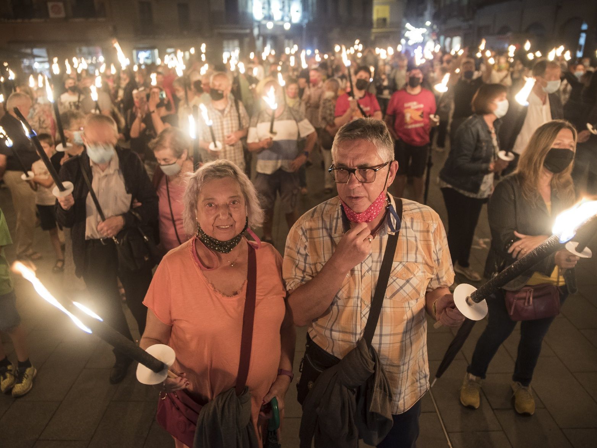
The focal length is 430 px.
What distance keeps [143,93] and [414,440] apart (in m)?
8.41

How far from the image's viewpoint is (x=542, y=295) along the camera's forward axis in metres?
3.08

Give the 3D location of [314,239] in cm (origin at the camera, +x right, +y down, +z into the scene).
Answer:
(8, 8, 218)

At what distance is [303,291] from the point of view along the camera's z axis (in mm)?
2049

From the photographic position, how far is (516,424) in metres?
3.36

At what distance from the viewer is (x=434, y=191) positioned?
870cm

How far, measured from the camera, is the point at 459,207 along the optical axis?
510cm

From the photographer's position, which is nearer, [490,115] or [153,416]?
[153,416]

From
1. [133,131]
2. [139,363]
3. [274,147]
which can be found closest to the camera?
[139,363]

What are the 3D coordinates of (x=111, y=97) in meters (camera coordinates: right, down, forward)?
(-5.56, -3.75, 12.78)

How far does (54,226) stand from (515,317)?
577 centimetres

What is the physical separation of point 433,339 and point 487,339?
1010 millimetres

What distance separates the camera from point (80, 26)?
3542 cm

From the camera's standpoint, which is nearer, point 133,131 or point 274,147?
point 274,147

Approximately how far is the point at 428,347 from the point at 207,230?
2994mm

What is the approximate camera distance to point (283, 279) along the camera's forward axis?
7.38 ft

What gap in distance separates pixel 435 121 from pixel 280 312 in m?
5.48

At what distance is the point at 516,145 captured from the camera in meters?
5.65

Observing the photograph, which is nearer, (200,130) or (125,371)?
(125,371)

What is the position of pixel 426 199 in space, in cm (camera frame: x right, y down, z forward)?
(216, -41, 735)

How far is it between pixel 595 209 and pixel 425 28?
57.2 m

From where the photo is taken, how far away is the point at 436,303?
2108 millimetres

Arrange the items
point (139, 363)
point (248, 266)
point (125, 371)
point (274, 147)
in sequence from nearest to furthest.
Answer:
point (139, 363) → point (248, 266) → point (125, 371) → point (274, 147)
